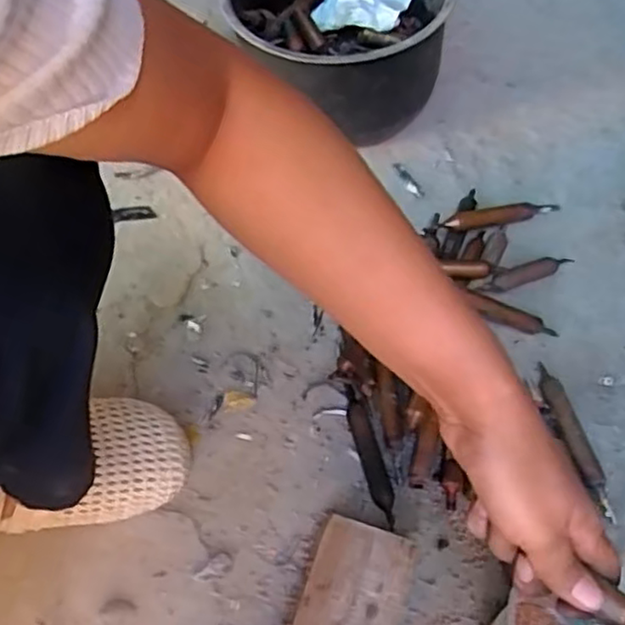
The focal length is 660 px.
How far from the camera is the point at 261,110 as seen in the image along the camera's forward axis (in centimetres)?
30.4

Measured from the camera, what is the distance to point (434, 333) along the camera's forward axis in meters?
0.320

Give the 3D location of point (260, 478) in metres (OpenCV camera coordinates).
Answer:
(-0.045, 0.144, 0.574)

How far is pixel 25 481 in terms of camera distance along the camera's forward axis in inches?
14.18

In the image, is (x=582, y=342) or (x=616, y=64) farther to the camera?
(x=616, y=64)

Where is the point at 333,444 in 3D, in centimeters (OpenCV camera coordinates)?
(1.8, 11.7, 58.8)

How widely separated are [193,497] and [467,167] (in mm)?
438

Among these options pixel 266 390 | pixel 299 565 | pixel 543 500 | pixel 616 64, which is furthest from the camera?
pixel 616 64

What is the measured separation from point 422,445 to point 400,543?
0.096 metres

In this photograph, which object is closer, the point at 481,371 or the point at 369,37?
the point at 481,371

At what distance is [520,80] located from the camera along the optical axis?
76.9cm

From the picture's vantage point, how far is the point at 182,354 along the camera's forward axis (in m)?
0.628

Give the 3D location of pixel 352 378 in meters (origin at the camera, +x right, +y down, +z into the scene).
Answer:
(0.036, 0.059, 0.594)

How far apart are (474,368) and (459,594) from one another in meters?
0.289

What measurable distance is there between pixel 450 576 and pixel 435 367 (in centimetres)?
28.3

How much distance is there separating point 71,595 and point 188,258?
0.327m

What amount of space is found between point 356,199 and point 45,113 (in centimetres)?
16.1

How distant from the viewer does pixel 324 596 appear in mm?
483

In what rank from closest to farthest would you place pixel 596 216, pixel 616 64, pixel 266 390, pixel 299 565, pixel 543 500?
pixel 543 500 → pixel 299 565 → pixel 266 390 → pixel 596 216 → pixel 616 64

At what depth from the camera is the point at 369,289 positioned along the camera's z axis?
0.327 m

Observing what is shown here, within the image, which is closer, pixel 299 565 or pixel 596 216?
pixel 299 565

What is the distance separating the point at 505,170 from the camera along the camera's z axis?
2.330 feet

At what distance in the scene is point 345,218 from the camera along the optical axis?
323mm
